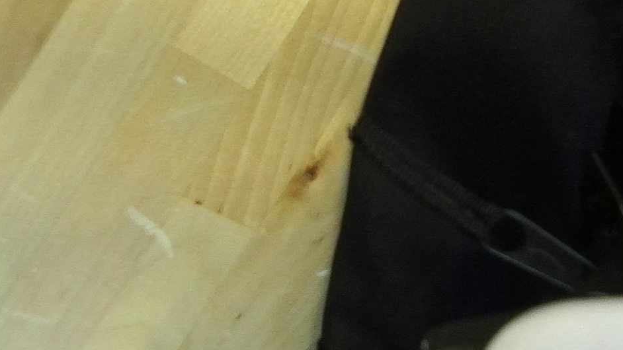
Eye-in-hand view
<question>Estimate depth: the point at <550, 319>.
(A) 4 centimeters
(B) 13 centimeters
(C) 3 centimeters
(D) 8 centimeters</question>
<answer>D</answer>
<question>The point at <418, 193>: how much farther than the point at <579, 315>?
(A) 7 centimeters
(B) 5 centimeters
(C) 10 centimeters
(D) 15 centimeters</question>
<answer>D</answer>
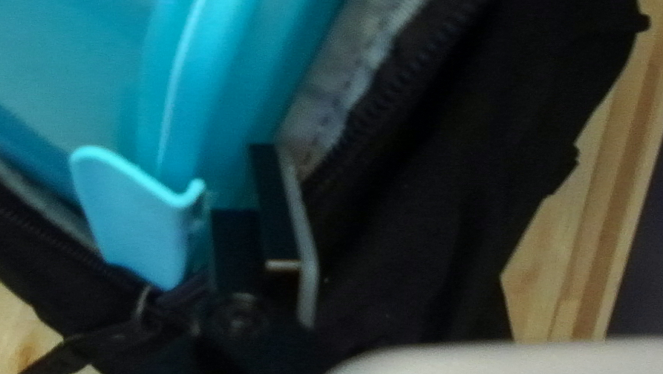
<question>Estimate depth: the point at <448, 17>.
(A) 15 centimeters
(B) 4 centimeters
(C) 8 centimeters
(D) 30 centimeters</question>
<answer>A</answer>
<question>The point at <189, 343>: how much farther than the point at <570, 360>?
(A) 2 centimeters
(B) 1 centimeter</question>
<answer>A</answer>
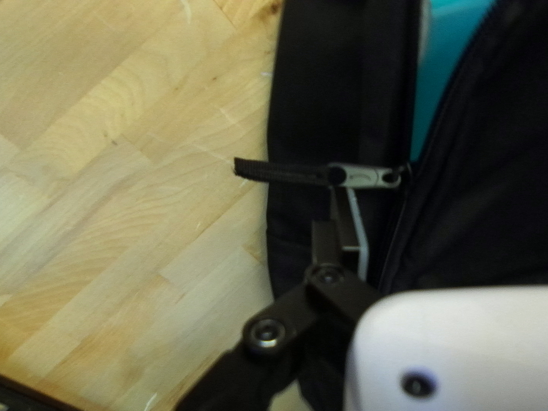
<question>Estimate depth: the point at <280, 370>.
(A) 4 centimeters
(B) 6 centimeters
(C) 9 centimeters
(D) 2 centimeters</question>
<answer>C</answer>
<question>The point at <232, 302>: how much farther than the point at <231, 124>?
(A) 10 centimeters
(B) 5 centimeters
(C) 3 centimeters</question>
<answer>B</answer>
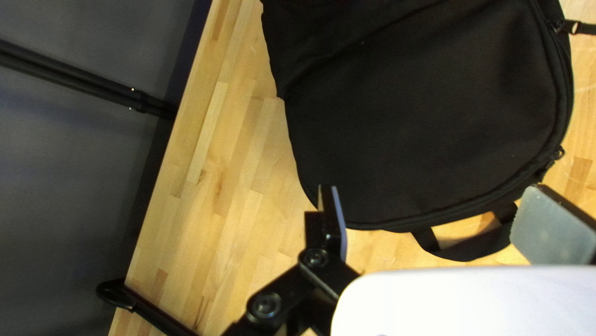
<question>Estimate depth: the loop handle located at <469, 246>.
(A) 41 centimeters
(B) 22 centimeters</question>
<answer>A</answer>
<question>The point at <294, 112>: how much farther than the point at <547, 238>?
(A) 29 centimeters
(B) 59 centimeters
(C) 121 centimeters</question>
<answer>A</answer>
